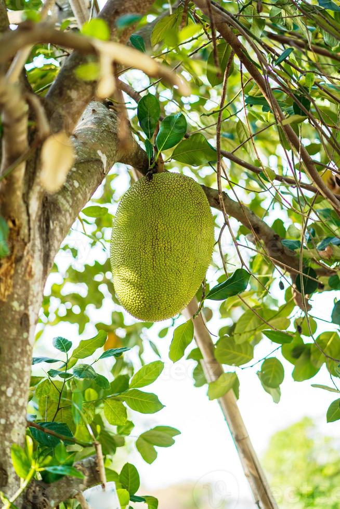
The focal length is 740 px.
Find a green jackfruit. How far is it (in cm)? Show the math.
Position in the image: (161, 245)
Endpoints: (147, 321), (173, 173)
Apparent span = √((173 − 147)² + (321 − 173)²) = 150 px
True span ≈ 34.1 cm
Distance = focal length × true span ÷ apparent span = 740 × 34.1 ÷ 150 = 168.2 cm
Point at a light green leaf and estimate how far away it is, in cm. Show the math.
Position in the image: (195, 151)
Endpoints: (173, 151), (216, 151)
Apparent span = 216 − 173 = 43 px
True span ≈ 10.0 cm
Distance = focal length × true span ÷ apparent span = 740 × 10.0 ÷ 43 = 172.1 cm
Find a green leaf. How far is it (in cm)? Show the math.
Position in the image: (148, 114)
Endpoints: (148, 93), (150, 158)
Apparent span = √((150 − 148)² + (158 − 93)²) = 65 px
True span ≈ 14.7 cm
Distance = focal length × true span ÷ apparent span = 740 × 14.7 ÷ 65 = 167.4 cm
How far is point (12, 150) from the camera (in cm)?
108.7
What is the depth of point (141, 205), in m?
1.692
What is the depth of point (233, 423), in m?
2.066
